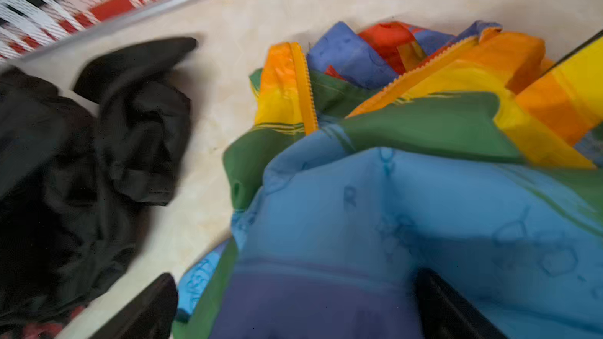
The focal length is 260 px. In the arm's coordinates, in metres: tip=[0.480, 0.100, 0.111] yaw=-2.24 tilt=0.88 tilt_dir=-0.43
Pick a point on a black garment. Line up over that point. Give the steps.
Black garment: pixel (46, 179)
Spot straight below the gripper: (336, 271)
Error right in the picture: about -0.191 m
Error up in the picture: about 0.059 m
Picture right, in the arm's axes = (cos(yaw), sin(yaw)) = (cos(-2.24), sin(-2.24)) = (-0.620, -0.784)
Picture up, in the arm's axes = (-sin(yaw), cos(yaw)) = (0.784, -0.620)
Move = error right * picture right + error up * picture up = -0.191 * (-0.620, -0.784) + 0.059 * (0.784, -0.620) = (0.165, 0.113) m
Goal = tip + move = (0.480, 0.100) + (0.165, 0.113) = (0.645, 0.213) m
Length of the move = sqrt(0.165^2 + 0.113^2) = 0.200 m
Lined up already (within 0.02 m)? 0.200 >= 0.02, so no
